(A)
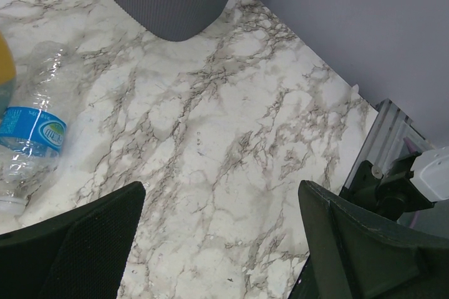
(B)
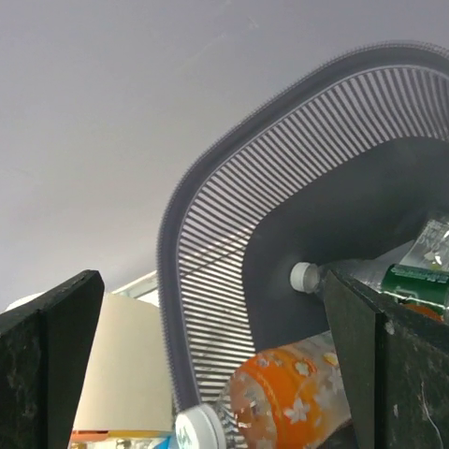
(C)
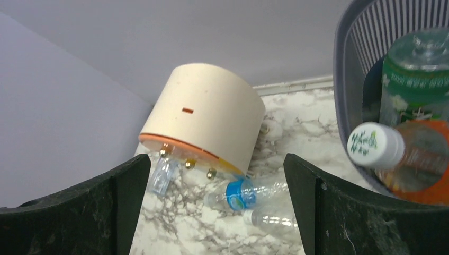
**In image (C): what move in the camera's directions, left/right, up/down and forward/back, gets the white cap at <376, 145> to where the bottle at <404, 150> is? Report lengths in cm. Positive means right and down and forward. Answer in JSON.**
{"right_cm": 2.7, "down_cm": 0.5, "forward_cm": 1.2}

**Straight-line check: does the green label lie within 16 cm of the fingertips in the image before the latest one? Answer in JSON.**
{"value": false}

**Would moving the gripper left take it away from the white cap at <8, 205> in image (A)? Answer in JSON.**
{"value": false}

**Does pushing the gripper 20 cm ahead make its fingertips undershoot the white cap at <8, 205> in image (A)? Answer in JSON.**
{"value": false}

